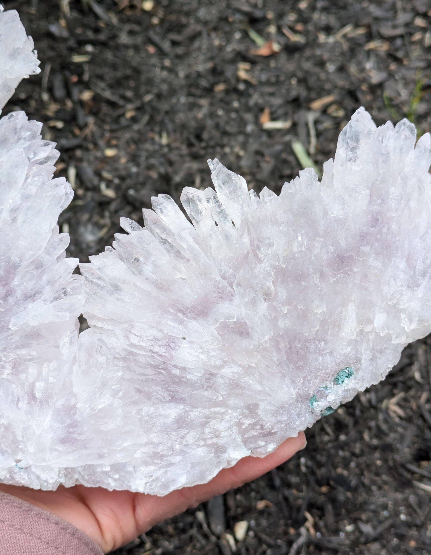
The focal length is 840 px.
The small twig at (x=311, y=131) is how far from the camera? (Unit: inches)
25 inches.
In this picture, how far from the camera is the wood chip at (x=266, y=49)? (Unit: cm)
63 centimetres.
